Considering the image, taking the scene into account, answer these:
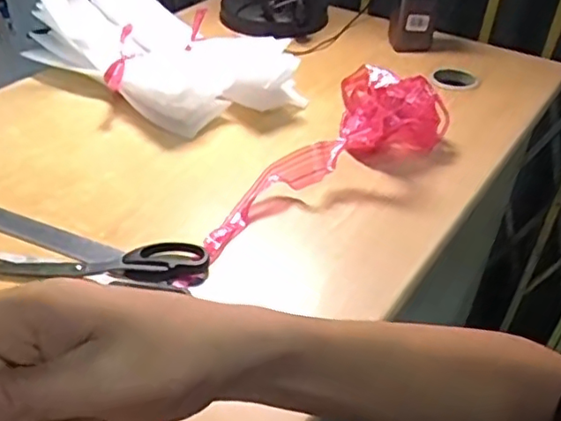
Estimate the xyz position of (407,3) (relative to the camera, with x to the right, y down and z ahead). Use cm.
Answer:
(18.0, -28.7, 90.6)

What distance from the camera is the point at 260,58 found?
2.417 ft

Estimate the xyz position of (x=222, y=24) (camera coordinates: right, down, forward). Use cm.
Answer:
(-9.2, -28.9, 100.3)

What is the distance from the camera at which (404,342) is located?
313 millimetres

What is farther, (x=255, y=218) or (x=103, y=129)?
(x=103, y=129)

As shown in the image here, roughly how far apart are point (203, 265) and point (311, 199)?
141 mm

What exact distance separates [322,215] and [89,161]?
0.26m

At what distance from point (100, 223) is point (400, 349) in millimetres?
359

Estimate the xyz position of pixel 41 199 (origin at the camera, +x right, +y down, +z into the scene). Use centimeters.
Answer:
(-23.5, -1.0, 59.9)

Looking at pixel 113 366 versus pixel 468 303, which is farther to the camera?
pixel 468 303

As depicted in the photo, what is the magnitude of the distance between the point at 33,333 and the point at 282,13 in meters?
0.81

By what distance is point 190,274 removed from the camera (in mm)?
506

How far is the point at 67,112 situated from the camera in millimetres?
749

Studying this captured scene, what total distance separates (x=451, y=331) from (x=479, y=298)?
1159mm

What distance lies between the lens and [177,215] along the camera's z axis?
1.969 feet

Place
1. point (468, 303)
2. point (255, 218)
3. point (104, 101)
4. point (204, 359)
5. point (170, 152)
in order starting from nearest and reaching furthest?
point (204, 359) → point (255, 218) → point (170, 152) → point (104, 101) → point (468, 303)

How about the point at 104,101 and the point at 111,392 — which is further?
the point at 104,101

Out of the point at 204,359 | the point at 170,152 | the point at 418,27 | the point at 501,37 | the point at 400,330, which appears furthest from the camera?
the point at 501,37

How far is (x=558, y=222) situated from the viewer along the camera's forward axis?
115.8cm

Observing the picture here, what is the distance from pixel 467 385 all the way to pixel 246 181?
0.40 m

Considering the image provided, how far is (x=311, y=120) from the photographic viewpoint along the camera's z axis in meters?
0.76

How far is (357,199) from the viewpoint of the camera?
2.028 feet

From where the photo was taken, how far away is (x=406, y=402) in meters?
0.31
